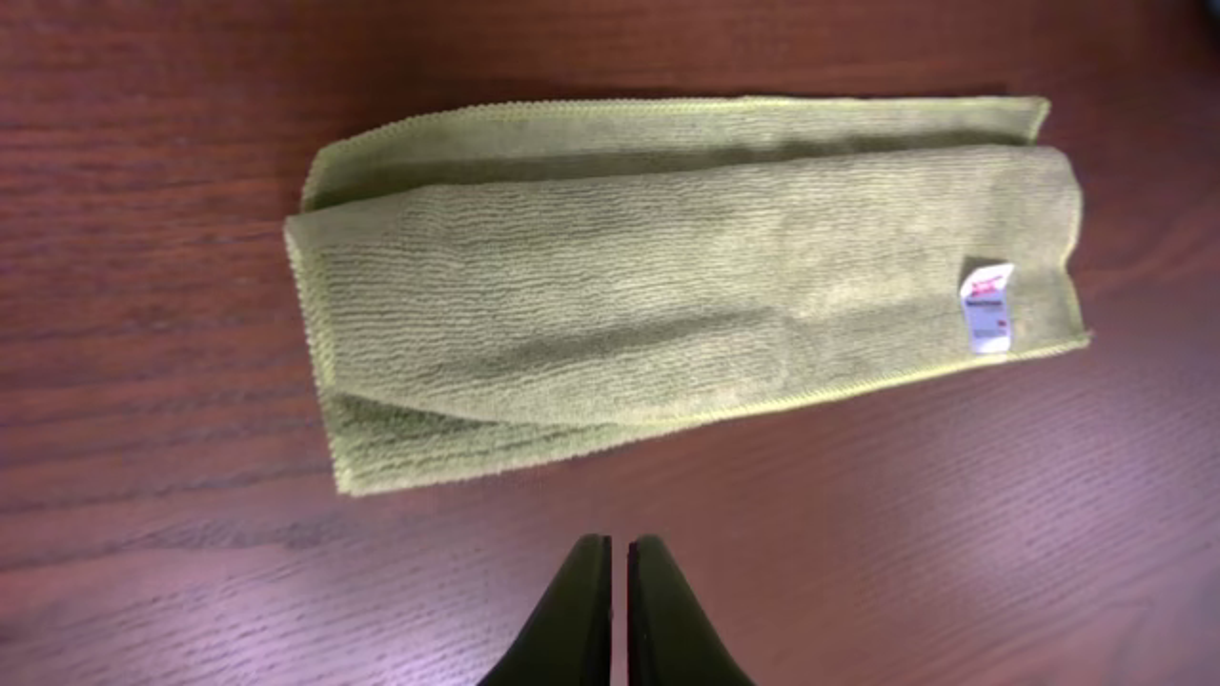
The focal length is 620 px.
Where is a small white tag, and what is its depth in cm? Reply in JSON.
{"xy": [984, 288], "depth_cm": 26.2}
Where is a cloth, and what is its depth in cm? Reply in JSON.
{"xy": [603, 275], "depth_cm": 19.0}
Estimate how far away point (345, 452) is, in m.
0.168
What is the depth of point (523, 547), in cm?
21.2
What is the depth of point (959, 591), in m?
0.285
